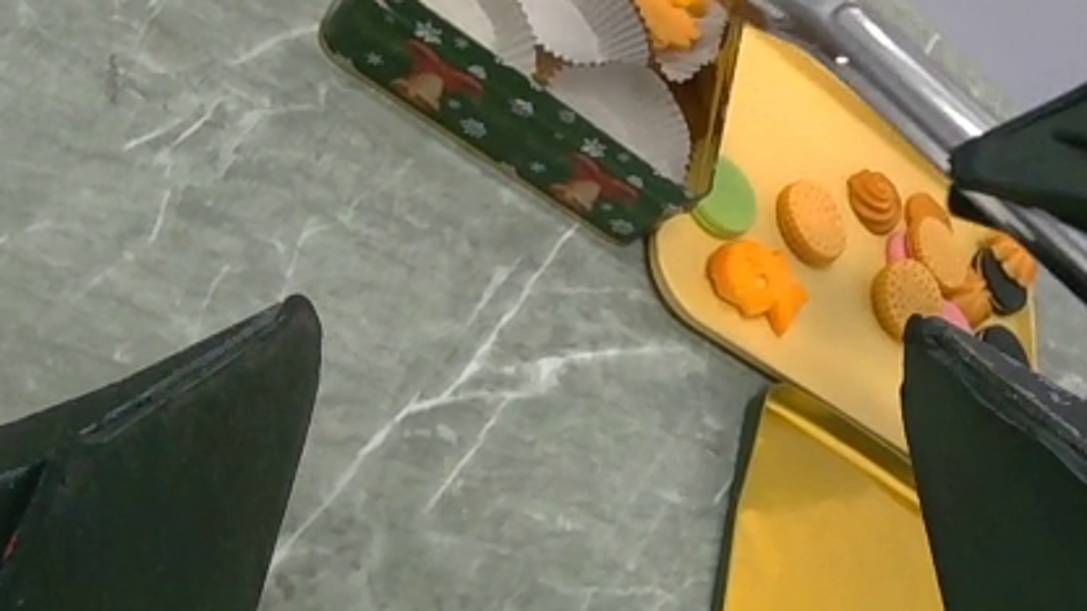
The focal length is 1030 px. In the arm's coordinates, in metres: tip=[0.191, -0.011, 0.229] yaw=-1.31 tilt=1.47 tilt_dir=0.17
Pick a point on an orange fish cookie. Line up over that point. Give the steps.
Orange fish cookie: at (751, 278)
Going straight down, the gripper lands at: (121, 573)
Error right in the image ~ 0.244 m
Error up in the image ~ 0.175 m
Image right, in the arm's axes = (cos(yaw), sin(yaw)) = (cos(-1.31), sin(-1.31)) = (0.258, -0.966)
Image up, in the arm's axes = (-sin(yaw), cos(yaw)) = (0.966, 0.258)
Move = error right * image right + error up * image up = 0.244 * (0.258, -0.966) + 0.175 * (0.966, 0.258) = (0.232, -0.191) m
Goal = tip + move = (0.191, -0.011) + (0.232, -0.191) = (0.423, -0.202) m
Distance to move = sqrt(0.232**2 + (-0.191)**2) = 0.301 m
Lined up to begin with (within 0.02 m)? 0.301 >= 0.02, so no
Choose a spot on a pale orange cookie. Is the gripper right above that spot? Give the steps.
Pale orange cookie: at (811, 218)
Going straight down, the gripper lands at: (121, 573)
Error right in the image ~ 0.295 m
Error up in the image ~ 0.231 m
Image right, in the arm's axes = (cos(yaw), sin(yaw)) = (cos(-1.31), sin(-1.31)) = (0.258, -0.966)
Image up, in the arm's axes = (-sin(yaw), cos(yaw)) = (0.966, 0.258)
Move = error right * image right + error up * image up = 0.295 * (0.258, -0.966) + 0.231 * (0.966, 0.258) = (0.299, -0.225) m
Goal = tip + move = (0.191, -0.011) + (0.299, -0.225) = (0.490, -0.236) m
Distance to move = sqrt(0.299**2 + (-0.225)**2) = 0.374 m
Lined up (within 0.02 m)? 0.374 >= 0.02, so no
